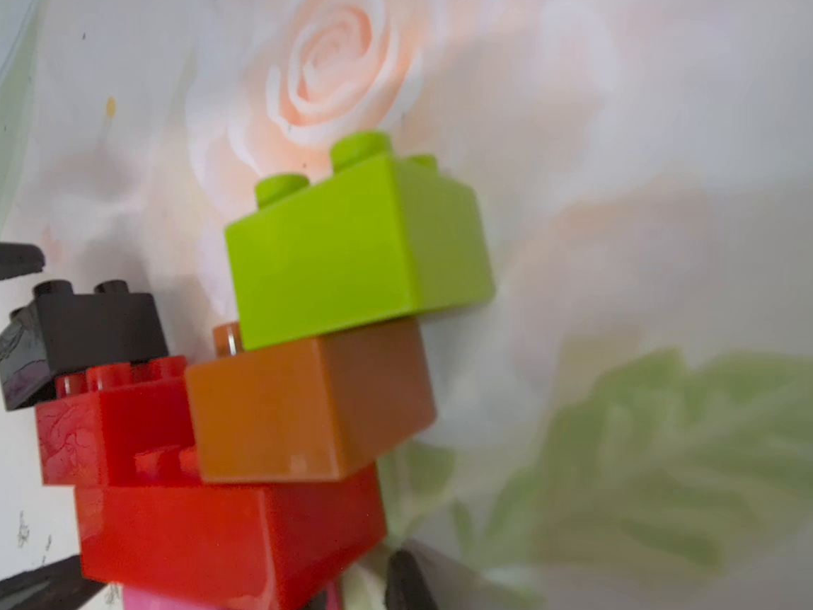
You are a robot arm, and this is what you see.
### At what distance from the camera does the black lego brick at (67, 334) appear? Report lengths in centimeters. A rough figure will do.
13 cm.

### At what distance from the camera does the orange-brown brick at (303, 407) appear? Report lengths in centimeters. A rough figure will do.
8 cm.

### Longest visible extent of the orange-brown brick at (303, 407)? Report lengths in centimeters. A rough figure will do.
About 5 cm.

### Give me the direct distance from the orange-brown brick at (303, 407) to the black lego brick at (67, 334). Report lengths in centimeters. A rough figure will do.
It's about 9 cm.

